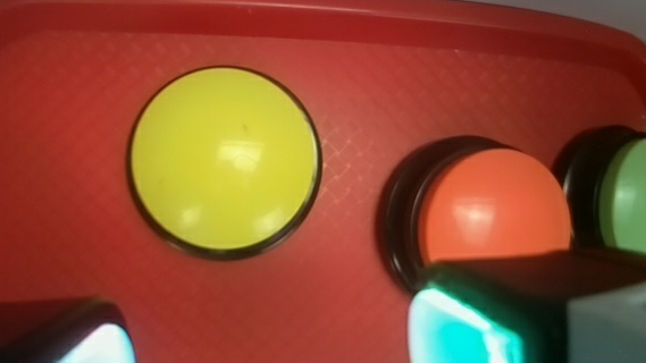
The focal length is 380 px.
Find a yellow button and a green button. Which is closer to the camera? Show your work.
Yellow button: pixel (225, 159), depth ≈ 14.2 cm
Green button: pixel (627, 194), depth ≈ 16.7 cm
Depths: 14.2 < 16.7
Closer: yellow button
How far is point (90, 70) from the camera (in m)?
0.17
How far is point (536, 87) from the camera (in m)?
0.20
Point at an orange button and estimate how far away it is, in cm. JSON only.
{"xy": [496, 208], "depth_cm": 15.5}
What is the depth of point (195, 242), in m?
0.14
